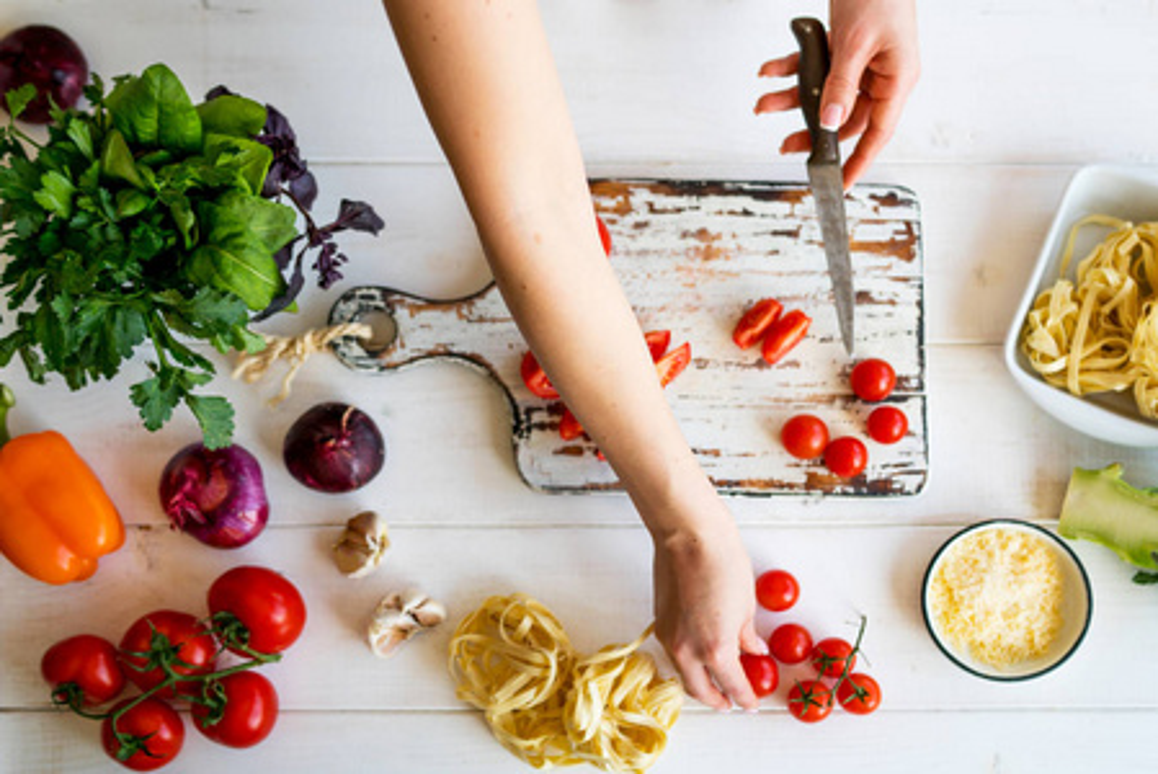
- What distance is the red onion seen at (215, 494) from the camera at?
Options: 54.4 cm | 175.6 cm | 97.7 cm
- 97.7 cm
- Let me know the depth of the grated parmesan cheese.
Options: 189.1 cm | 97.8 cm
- 97.8 cm
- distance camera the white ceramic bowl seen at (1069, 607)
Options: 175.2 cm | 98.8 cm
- 98.8 cm
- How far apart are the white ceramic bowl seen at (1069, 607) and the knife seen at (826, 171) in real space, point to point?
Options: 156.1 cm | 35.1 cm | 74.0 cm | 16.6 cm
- 35.1 cm
